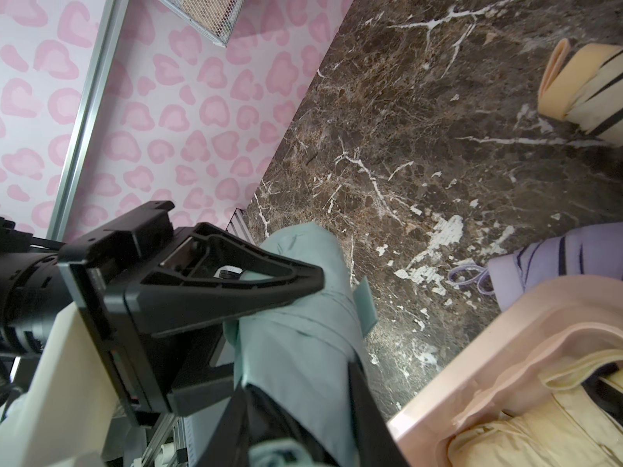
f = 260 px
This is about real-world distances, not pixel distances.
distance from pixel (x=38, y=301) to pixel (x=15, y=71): 58 cm
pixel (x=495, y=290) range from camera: 28 cm
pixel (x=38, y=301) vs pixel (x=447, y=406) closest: Pixel (x=38, y=301)
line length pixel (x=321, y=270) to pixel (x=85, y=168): 68 cm
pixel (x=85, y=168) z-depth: 54 cm
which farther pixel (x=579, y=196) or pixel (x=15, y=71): Pixel (x=15, y=71)
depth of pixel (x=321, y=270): 11 cm
